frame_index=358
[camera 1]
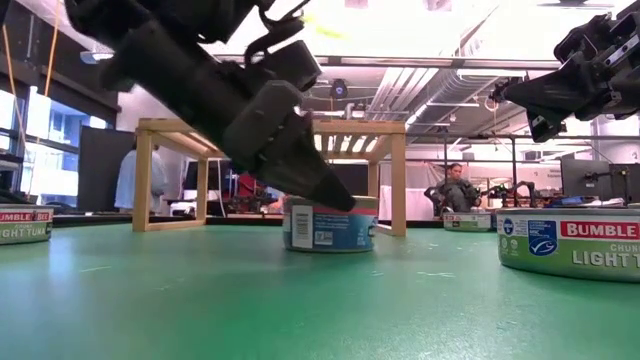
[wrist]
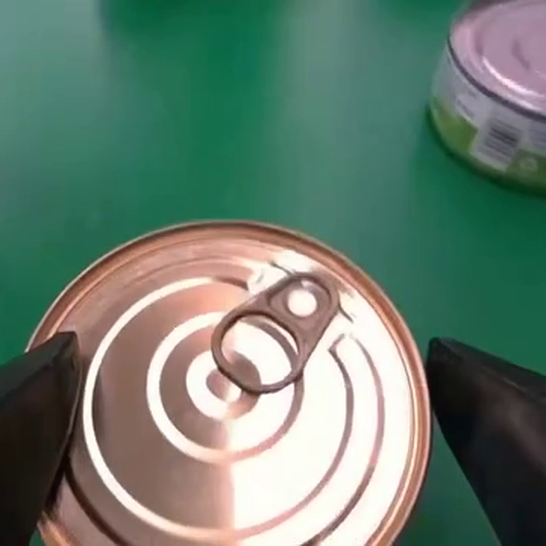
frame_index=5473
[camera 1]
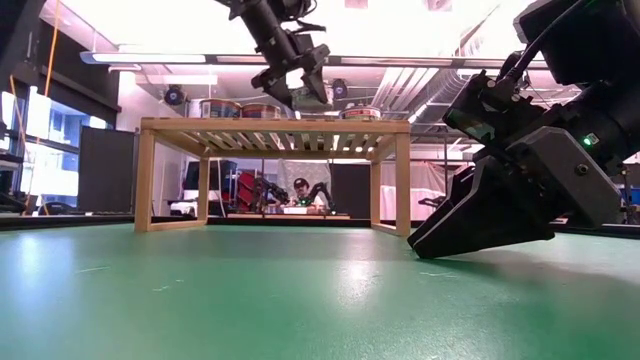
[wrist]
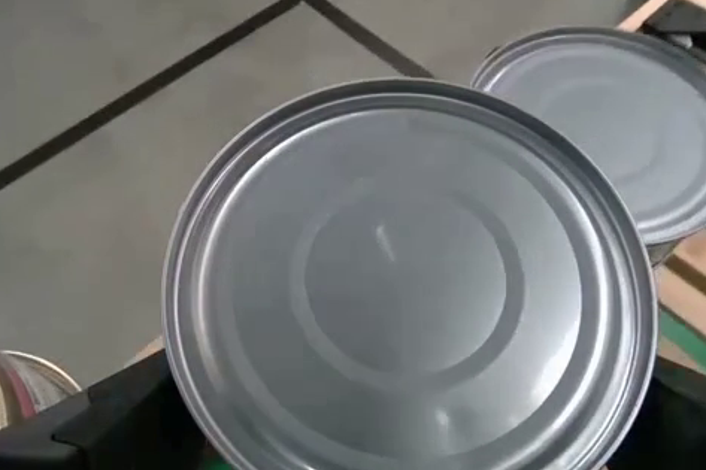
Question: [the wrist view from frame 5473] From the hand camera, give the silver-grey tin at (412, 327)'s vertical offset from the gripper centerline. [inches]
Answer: Up 0.7 inches

